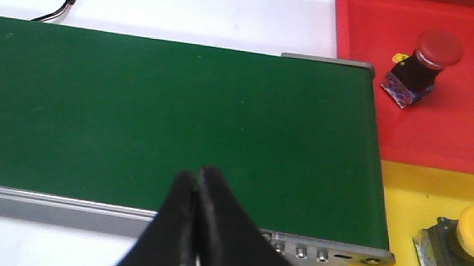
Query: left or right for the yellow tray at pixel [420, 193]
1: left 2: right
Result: 2: right
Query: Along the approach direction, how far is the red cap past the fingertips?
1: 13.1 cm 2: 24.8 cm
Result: 2: 24.8 cm
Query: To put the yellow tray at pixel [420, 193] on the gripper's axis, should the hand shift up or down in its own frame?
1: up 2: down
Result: 2: down
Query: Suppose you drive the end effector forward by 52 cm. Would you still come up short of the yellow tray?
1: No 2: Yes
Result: 1: No
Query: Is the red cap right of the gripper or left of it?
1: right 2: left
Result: 1: right
